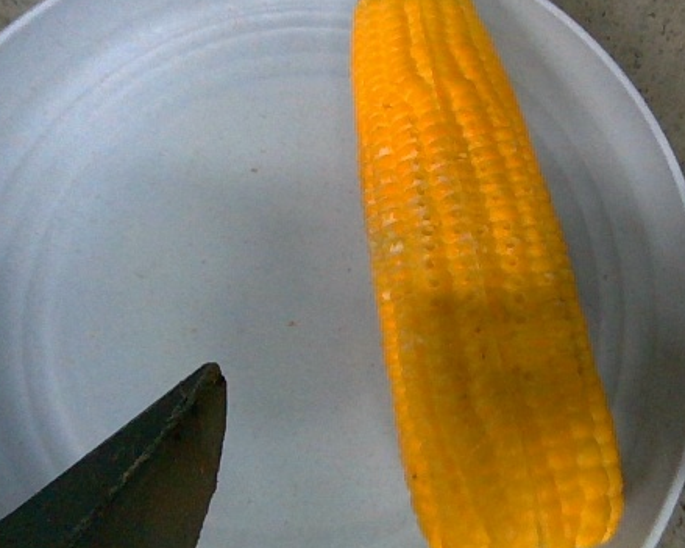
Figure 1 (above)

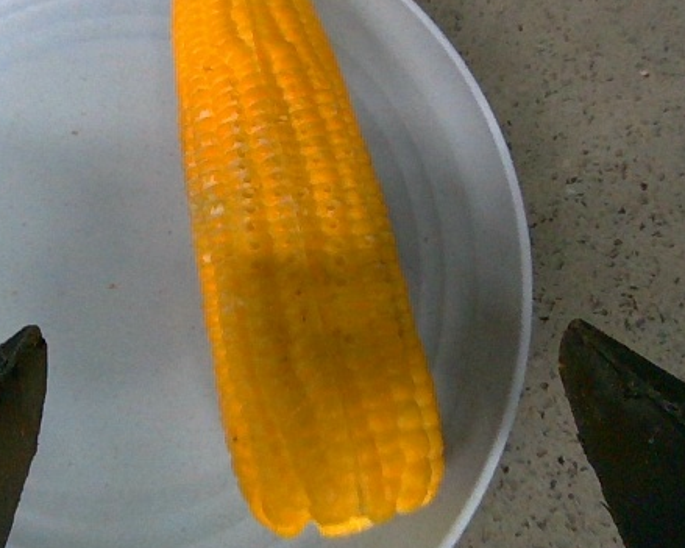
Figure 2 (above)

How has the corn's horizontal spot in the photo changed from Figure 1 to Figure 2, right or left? left
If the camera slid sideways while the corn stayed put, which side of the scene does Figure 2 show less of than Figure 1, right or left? left
